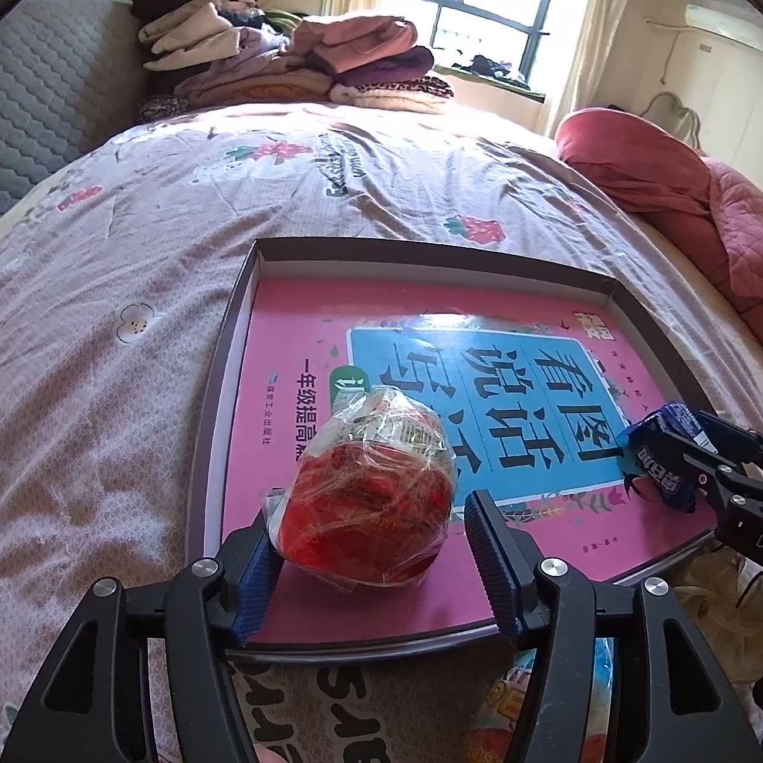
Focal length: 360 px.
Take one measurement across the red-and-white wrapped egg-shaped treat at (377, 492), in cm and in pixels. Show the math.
Physical span ~ 4.6 cm
Opposite edges: (301, 455), (447, 527)
Apparent span = sqrt((447 - 301)**2 + (527 - 455)**2) = 163 px
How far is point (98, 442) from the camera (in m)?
0.134
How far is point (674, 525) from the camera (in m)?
0.150
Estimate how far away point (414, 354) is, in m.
0.200
